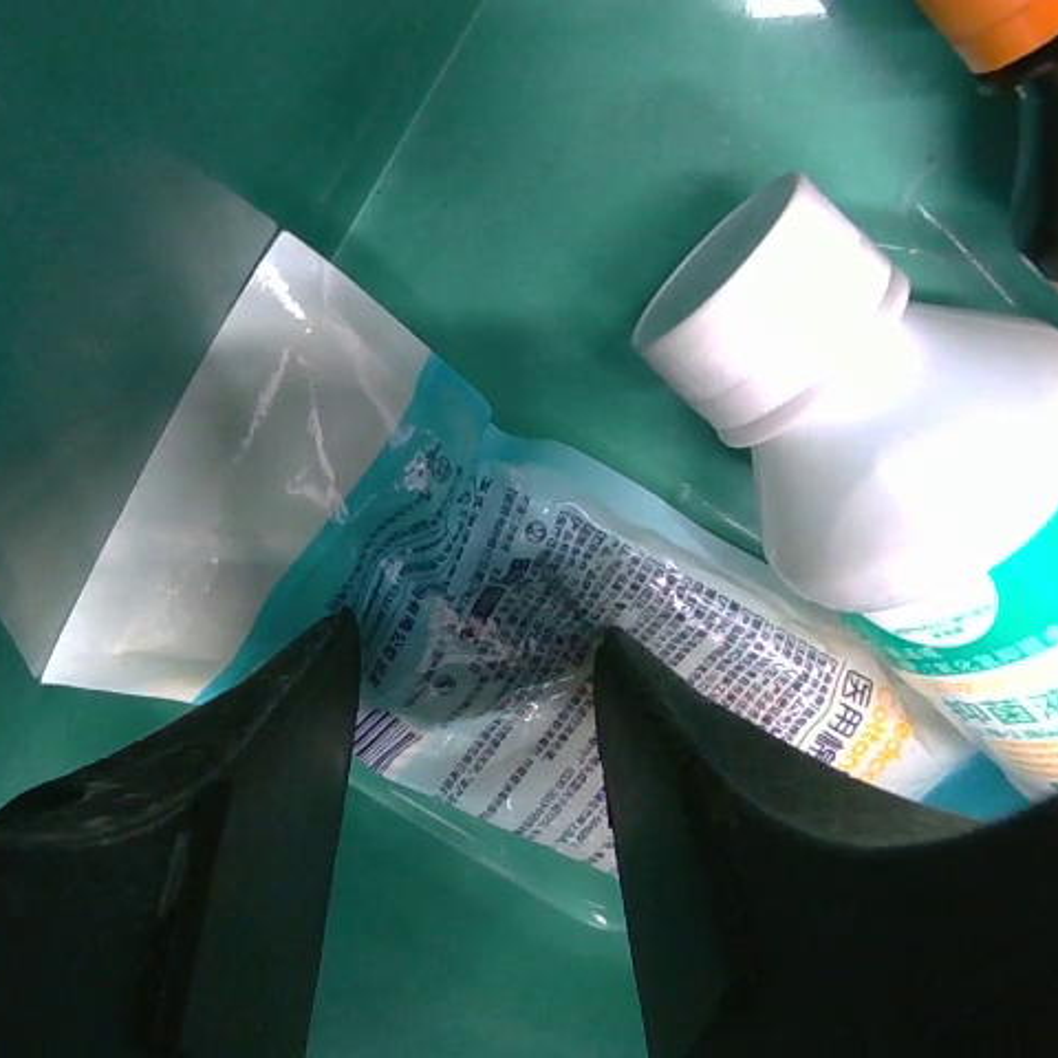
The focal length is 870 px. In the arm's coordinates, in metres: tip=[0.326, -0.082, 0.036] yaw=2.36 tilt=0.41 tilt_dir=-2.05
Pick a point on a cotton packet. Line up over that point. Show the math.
Cotton packet: at (545, 629)
Spot straight below the gripper: (473, 644)
Gap right in the image ≈ 0.012 m
Gap up in the image ≈ 0.003 m
Image right, in the arm's axes = (cos(yaw), sin(yaw)) = (cos(2.36), sin(2.36)) = (-0.710, 0.704)
Image up, in the arm's axes = (-sin(yaw), cos(yaw)) = (-0.704, -0.710)
Move = gap right × image right + gap up × image up = 0.012 × (-0.710, 0.704) + 0.003 × (-0.704, -0.710) = (-0.011, 0.006) m
Target = tip + move = (0.326, -0.082) + (-0.011, 0.006) = (0.315, -0.076) m
Length of the move = √((-0.011)² + 0.006²) = 0.013 m
Lined up before the move (within 0.02 m)? 0.013 < 0.02, so yes
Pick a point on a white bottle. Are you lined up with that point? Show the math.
White bottle: at (942, 497)
Spot straight below the gripper: (473, 644)
Gap right in the image ≈ 0.059 m
Gap up in the image ≈ 0.043 m
Image right, in the arm's axes = (cos(yaw), sin(yaw)) = (cos(2.36), sin(2.36)) = (-0.710, 0.704)
Image up, in the arm's axes = (-sin(yaw), cos(yaw)) = (-0.704, -0.710)
Move = gap right × image right + gap up × image up = 0.059 × (-0.710, 0.704) + 0.043 × (-0.704, -0.710) = (-0.072, 0.011) m
Target = tip + move = (0.326, -0.082) + (-0.072, 0.011) = (0.254, -0.071) m
Length of the move = √((-0.072)² + 0.011²) = 0.073 m
Lined up (within 0.02 m)? 0.073 ≥ 0.02, so no
